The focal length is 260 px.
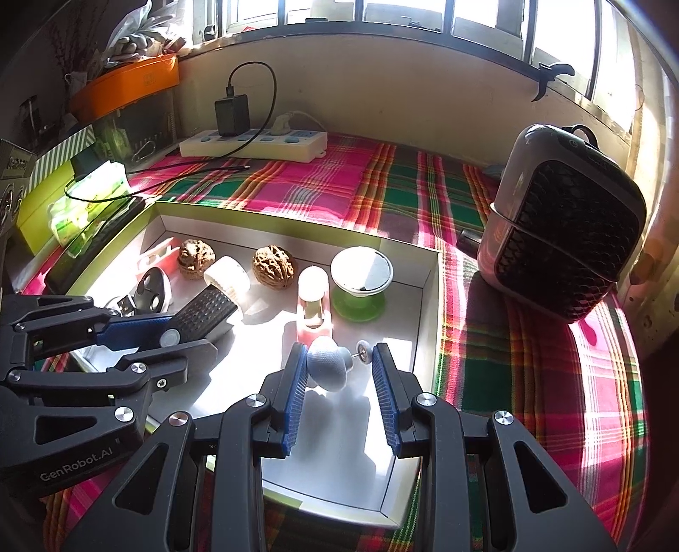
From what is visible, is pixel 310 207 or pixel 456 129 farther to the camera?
pixel 456 129

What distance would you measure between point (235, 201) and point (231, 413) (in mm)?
227

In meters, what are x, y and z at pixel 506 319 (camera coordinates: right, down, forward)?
(0.126, 0.026, 0.164)

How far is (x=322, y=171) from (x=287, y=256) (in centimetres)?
18.5

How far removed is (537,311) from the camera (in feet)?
0.550

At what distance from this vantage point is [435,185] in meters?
0.298

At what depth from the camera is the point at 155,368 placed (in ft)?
0.302

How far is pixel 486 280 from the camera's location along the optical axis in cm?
17.7

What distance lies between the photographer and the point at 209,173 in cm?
30.4

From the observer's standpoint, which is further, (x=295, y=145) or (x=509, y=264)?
(x=295, y=145)

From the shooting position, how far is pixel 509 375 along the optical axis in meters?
0.134

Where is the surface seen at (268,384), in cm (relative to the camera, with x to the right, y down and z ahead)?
(-2.6, 3.8, 9.1)

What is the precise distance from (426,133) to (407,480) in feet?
1.489

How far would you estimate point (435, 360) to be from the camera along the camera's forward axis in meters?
0.104

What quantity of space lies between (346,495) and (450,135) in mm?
470

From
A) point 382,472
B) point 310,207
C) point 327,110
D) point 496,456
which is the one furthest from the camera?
point 327,110

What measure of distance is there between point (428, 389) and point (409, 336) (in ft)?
0.173

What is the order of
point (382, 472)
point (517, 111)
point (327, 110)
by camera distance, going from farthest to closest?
point (327, 110) → point (517, 111) → point (382, 472)

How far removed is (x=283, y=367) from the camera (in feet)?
0.448

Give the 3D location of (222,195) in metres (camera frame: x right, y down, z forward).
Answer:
(-0.127, -0.098, 0.256)

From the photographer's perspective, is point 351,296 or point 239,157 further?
point 239,157

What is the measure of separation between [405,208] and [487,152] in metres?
0.254

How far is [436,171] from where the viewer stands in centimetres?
33.2
